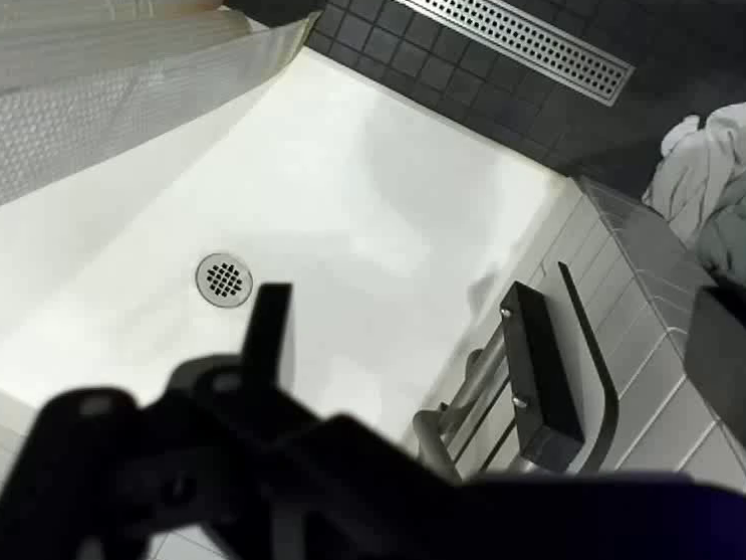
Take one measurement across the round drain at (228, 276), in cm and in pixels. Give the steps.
Actual span: about 11.0 cm
Edges: (205, 300), (242, 262)
Span in pixels = sqrt((242 - 205)^2 + (300 - 262)^2) = 53 px
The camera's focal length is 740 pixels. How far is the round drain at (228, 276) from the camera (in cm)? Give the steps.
Depth = focal length * actual span / span in pixels = 740 * 11.0 / 53 = 153.6 cm
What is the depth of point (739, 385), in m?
0.14
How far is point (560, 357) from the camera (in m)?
0.73
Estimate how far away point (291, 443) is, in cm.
9.3
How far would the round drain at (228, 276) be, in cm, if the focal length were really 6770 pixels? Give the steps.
Depth = focal length * actual span / span in pixels = 6770 * 11.0 / 53 = 1405.1 cm
